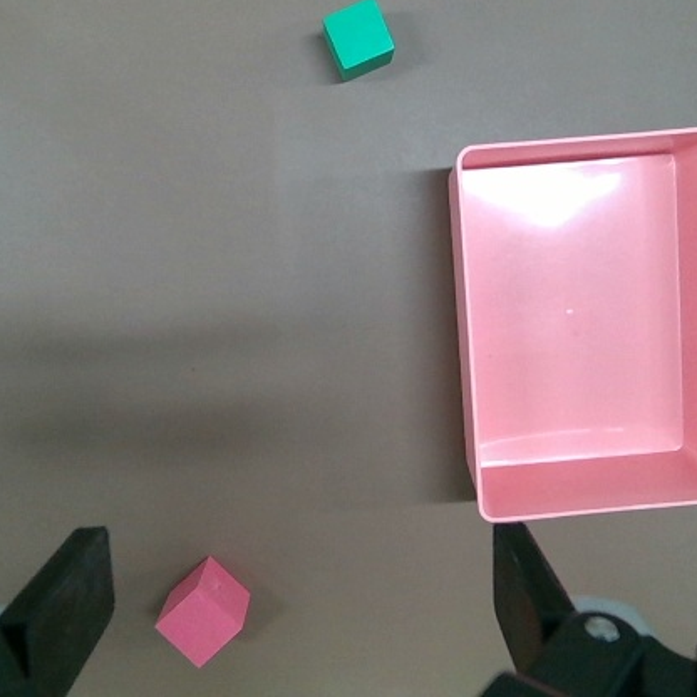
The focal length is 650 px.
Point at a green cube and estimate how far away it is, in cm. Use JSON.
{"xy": [359, 36], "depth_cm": 57.1}
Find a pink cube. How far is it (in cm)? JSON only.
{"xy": [205, 609], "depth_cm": 60.4}
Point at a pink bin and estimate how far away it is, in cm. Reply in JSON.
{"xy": [604, 245], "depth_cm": 62.9}
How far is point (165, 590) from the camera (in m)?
0.667
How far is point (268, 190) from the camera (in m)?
0.625
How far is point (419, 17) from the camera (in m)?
0.608
